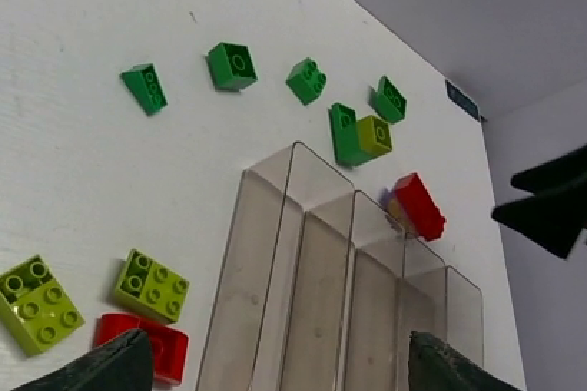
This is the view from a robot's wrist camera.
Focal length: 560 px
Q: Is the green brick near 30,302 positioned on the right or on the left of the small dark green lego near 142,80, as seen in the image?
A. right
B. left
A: B
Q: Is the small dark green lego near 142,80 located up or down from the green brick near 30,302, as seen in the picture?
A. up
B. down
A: A
